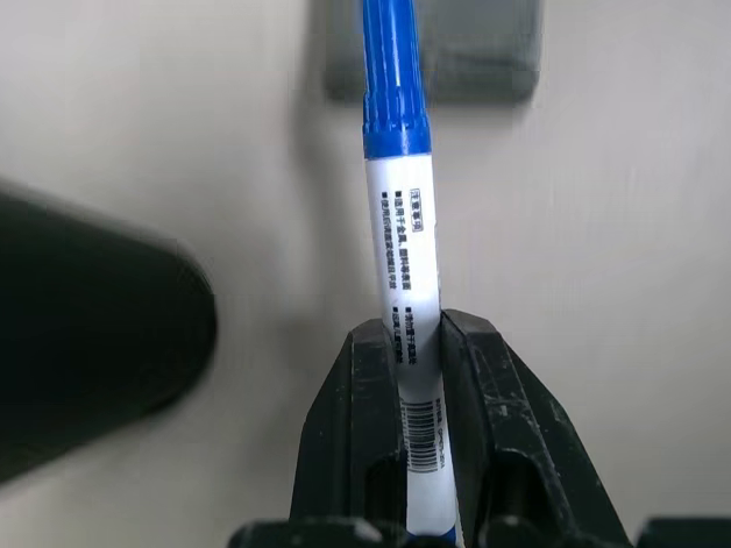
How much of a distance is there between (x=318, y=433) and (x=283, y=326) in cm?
7.6

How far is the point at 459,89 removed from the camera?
0.13m

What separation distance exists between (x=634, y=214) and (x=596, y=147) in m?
0.02

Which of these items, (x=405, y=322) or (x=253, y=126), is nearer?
(x=405, y=322)

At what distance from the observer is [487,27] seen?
12.4 cm

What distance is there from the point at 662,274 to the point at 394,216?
84 millimetres

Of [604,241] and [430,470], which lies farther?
[604,241]

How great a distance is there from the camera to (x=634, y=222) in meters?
0.13

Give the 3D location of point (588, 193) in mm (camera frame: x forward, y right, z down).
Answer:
(128, 62, -22)

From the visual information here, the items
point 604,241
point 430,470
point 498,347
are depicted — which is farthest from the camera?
point 604,241

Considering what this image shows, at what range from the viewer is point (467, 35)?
12.4 centimetres

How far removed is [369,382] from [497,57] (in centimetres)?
10.0

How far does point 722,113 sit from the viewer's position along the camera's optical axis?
0.404 feet

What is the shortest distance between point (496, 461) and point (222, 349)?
0.338 ft

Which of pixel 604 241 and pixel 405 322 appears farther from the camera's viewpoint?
pixel 604 241

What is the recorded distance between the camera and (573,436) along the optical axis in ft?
0.21

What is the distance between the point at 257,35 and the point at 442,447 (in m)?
0.13

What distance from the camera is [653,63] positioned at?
0.12 m

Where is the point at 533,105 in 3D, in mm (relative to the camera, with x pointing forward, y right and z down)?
(128, 47, -47)

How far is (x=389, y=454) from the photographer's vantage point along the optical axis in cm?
6.2

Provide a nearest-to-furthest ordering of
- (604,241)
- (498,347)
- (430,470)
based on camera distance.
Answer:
1. (498,347)
2. (430,470)
3. (604,241)

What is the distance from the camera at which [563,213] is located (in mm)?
128

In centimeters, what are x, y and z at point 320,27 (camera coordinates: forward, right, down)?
(14.0, -1.4, -7.5)
